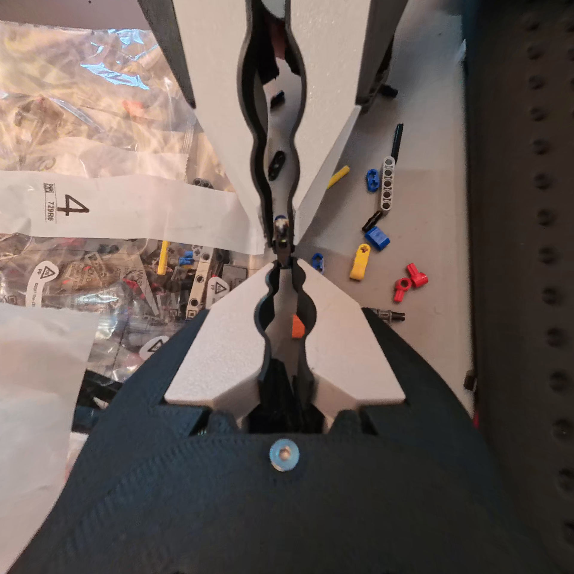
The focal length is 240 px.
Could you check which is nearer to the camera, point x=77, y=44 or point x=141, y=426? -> Point x=141, y=426.
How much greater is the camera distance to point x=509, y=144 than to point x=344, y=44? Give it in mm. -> About 65 millimeters.
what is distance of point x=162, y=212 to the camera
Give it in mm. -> About 149 millimeters.
